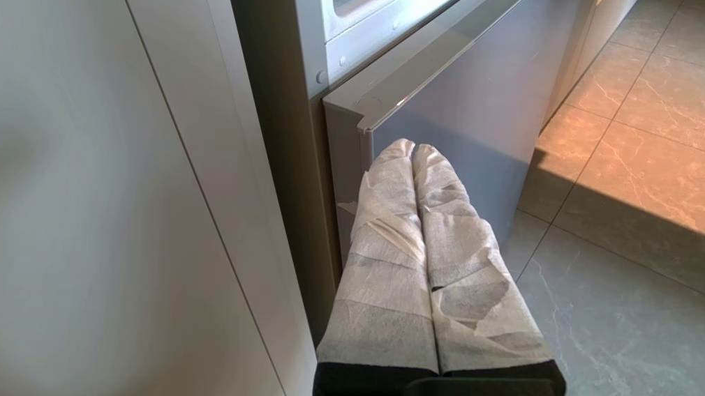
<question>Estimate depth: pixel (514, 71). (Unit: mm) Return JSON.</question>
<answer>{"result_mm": 592}</answer>
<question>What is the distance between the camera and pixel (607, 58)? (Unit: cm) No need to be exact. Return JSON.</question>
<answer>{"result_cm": 180}</answer>
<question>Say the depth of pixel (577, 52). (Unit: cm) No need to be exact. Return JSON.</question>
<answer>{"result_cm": 135}</answer>
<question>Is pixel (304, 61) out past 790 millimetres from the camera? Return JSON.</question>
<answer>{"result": false}</answer>
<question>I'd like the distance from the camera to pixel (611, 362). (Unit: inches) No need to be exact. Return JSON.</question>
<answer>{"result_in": 39}</answer>
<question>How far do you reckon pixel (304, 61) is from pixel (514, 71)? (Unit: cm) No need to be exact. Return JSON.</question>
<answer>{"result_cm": 36}</answer>
